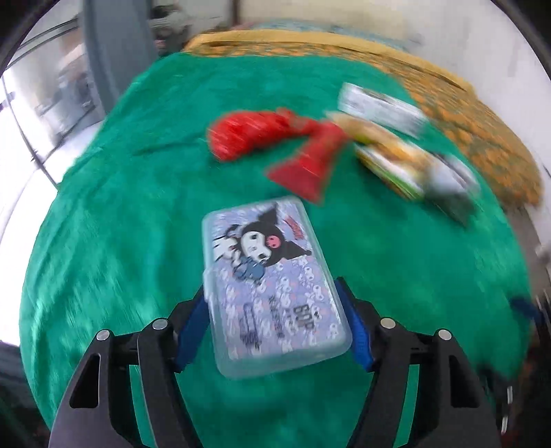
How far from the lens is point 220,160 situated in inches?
7.45

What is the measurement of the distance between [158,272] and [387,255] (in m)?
0.169

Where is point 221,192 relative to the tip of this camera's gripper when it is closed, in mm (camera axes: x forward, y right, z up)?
(42, -45, 67)

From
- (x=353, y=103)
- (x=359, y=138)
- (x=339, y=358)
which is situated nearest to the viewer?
(x=339, y=358)

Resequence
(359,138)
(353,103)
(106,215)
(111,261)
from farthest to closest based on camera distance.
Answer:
1. (353,103)
2. (359,138)
3. (106,215)
4. (111,261)

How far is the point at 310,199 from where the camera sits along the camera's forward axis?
14.6 centimetres

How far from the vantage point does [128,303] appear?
4.67 inches

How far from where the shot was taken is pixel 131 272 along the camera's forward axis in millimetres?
131

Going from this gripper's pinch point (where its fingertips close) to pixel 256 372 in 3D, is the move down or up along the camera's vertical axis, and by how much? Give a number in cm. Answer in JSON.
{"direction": "down", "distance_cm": 2.6}

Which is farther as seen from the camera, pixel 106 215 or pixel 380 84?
pixel 380 84

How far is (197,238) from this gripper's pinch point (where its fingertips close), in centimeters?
6.7

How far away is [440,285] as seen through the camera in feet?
0.416

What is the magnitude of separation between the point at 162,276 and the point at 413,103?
0.526 metres

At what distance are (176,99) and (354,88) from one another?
0.297 metres

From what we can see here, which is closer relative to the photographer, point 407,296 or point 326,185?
point 407,296

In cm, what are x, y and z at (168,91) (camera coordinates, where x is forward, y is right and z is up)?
(31.9, -21.6, 28.3)

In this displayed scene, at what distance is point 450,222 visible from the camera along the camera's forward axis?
16.2cm

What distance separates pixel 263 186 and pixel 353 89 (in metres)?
0.211

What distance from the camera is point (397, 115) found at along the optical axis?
22.1 cm

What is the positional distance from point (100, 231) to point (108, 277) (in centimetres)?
5.5

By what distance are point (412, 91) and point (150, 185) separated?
23.32 inches

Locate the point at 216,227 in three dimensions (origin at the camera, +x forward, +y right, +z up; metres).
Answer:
(0.109, -0.031, 0.002)

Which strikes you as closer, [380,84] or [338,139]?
[338,139]

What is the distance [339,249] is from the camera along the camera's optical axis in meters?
0.146

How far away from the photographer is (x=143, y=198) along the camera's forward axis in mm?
170

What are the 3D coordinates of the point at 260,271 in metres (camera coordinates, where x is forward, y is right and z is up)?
(0.096, -0.007, -0.019)

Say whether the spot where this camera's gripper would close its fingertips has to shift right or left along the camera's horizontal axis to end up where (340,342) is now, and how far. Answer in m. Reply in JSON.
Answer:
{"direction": "right", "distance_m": 0.028}
